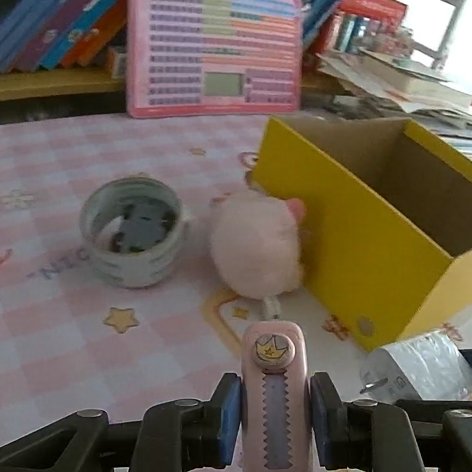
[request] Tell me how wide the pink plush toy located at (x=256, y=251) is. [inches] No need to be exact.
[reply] 3in
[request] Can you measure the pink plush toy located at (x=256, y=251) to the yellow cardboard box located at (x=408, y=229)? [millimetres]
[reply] 115mm
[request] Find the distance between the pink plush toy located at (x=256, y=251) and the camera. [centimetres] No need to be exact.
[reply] 34cm
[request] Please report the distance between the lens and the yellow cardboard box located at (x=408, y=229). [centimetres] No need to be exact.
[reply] 32cm
